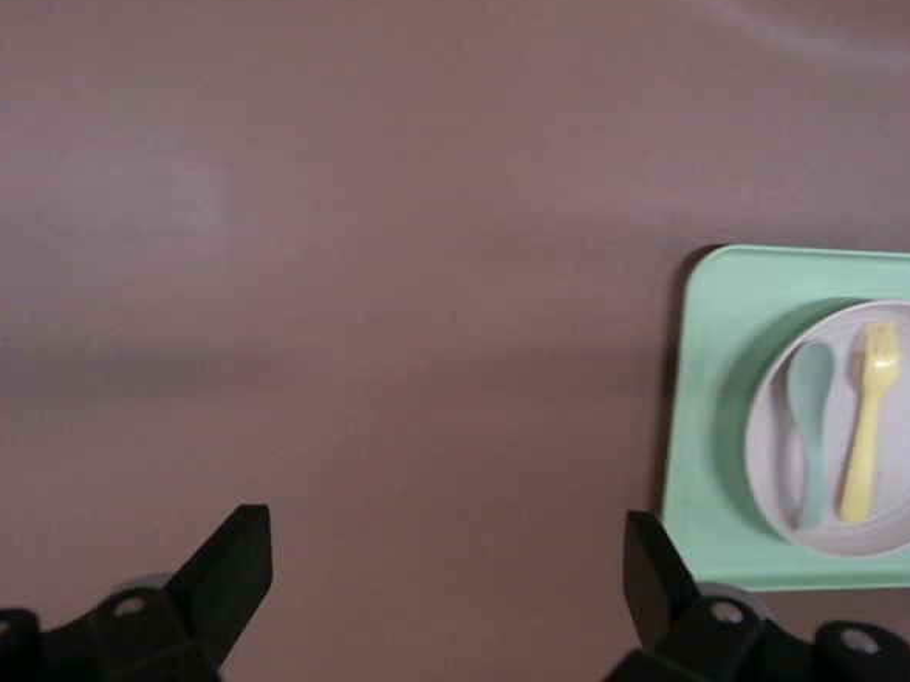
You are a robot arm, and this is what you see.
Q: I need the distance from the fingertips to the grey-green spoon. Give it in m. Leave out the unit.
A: 0.360
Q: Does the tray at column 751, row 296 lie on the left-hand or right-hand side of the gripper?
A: right
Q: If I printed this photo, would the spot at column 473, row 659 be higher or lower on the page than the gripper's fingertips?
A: lower
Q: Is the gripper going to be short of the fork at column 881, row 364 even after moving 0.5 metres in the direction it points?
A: nope
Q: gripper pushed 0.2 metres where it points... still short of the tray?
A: yep
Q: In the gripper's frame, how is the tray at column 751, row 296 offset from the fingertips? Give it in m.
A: right: 0.201 / up: 0.054 / forward: 0.272
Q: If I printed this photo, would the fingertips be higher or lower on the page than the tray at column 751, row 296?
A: lower
